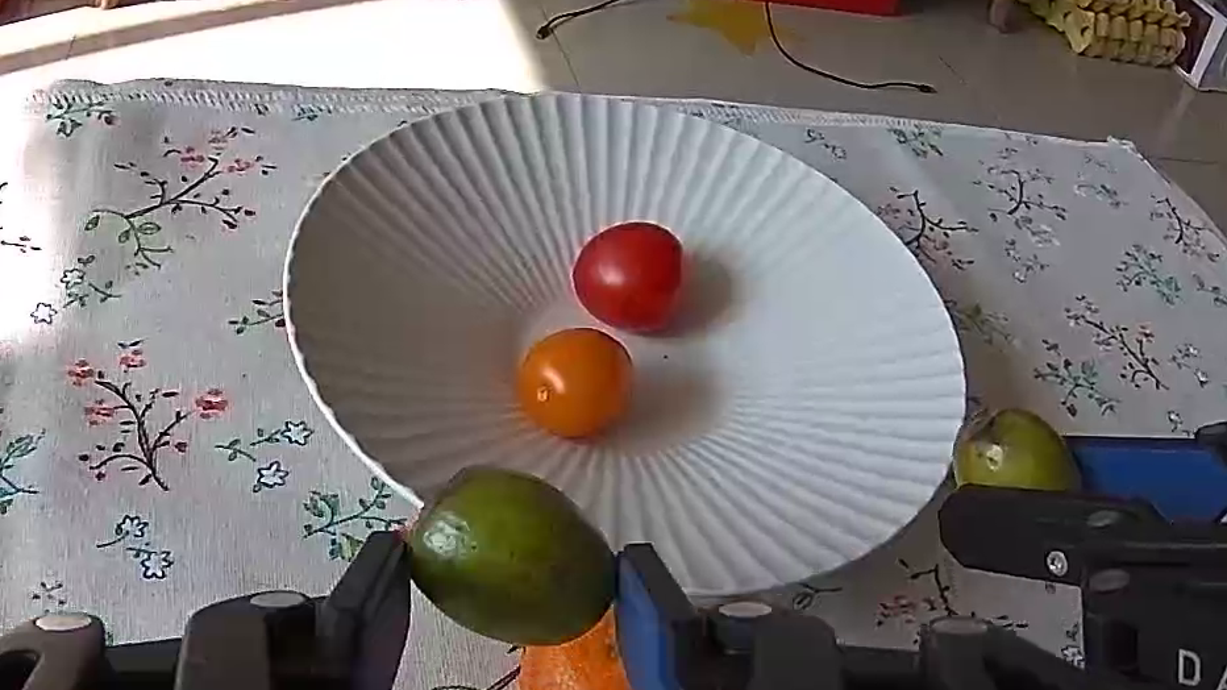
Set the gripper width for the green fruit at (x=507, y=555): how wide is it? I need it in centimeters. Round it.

3 cm

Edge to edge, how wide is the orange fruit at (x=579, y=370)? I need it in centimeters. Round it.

3 cm

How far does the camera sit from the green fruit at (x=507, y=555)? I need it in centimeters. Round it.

14 cm

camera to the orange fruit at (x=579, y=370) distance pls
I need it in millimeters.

280 mm

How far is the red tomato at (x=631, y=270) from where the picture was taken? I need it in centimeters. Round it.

31 cm

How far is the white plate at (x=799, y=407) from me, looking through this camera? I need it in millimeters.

303 mm

